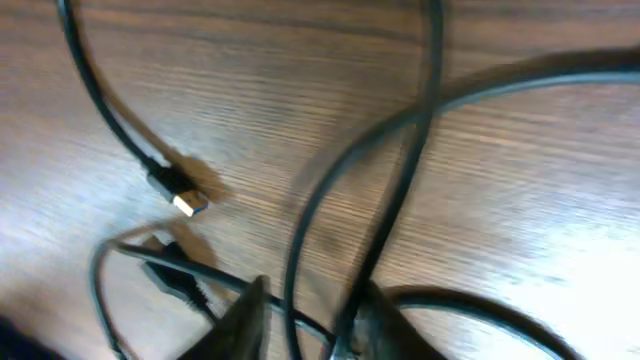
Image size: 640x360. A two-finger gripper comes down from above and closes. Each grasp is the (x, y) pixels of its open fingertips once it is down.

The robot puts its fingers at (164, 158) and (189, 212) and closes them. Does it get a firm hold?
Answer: No

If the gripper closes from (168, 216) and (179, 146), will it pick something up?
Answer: Yes

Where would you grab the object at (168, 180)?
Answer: [[168, 206], [178, 157]]

